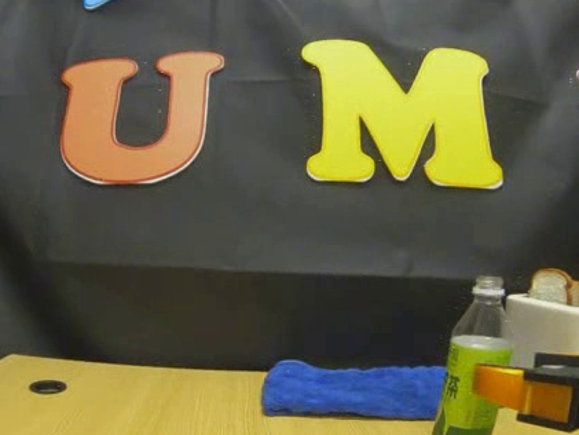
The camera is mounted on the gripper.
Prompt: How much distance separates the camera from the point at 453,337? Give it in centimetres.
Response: It's 35.2 centimetres away.

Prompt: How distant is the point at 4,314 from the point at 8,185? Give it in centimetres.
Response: I'd say 28.2 centimetres.

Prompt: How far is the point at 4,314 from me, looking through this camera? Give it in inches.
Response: It's roughly 26.7 inches from the lens.

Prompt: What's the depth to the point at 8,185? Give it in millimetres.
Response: It's roughly 693 millimetres from the lens.

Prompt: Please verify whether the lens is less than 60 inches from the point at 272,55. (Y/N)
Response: Y

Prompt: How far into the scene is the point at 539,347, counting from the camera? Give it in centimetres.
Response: Its depth is about 51.8 centimetres.

